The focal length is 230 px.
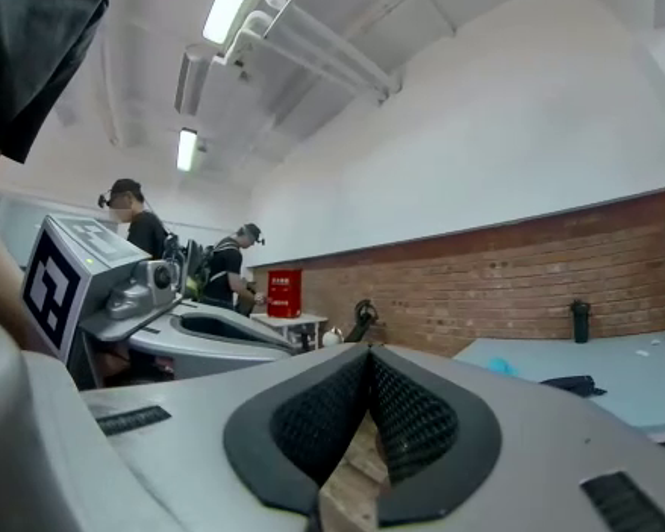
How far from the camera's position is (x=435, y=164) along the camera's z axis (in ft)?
4.353

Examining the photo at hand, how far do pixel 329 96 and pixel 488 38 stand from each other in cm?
163.7

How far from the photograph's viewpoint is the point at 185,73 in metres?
1.437

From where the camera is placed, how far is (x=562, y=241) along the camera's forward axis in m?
0.831

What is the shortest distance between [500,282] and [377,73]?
188.3cm

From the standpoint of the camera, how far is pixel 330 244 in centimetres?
223.1

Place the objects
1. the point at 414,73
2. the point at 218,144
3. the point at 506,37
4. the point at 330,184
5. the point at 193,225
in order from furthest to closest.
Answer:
the point at 193,225 > the point at 218,144 > the point at 330,184 > the point at 414,73 > the point at 506,37

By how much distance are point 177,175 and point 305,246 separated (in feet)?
10.192

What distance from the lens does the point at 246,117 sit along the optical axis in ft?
8.116

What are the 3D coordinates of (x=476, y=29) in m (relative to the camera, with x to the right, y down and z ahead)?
(1.008, -1.751, 0.928)

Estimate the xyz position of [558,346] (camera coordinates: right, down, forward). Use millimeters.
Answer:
(1070, 449, 781)

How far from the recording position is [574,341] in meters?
0.749

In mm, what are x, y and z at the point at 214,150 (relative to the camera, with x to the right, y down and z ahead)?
(-1925, -1731, 3201)

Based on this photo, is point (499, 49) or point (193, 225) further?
point (193, 225)

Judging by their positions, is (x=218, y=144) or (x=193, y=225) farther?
(x=193, y=225)

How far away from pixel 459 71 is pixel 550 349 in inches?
73.09

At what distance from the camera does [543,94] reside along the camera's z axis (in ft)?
2.308

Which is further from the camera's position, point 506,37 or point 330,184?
point 330,184

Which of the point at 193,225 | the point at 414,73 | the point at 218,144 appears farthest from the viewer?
the point at 193,225

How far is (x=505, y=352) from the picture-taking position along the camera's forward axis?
2.985ft

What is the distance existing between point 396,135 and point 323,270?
1574mm

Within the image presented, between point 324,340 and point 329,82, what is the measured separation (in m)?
2.386

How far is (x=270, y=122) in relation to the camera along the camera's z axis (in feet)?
8.473
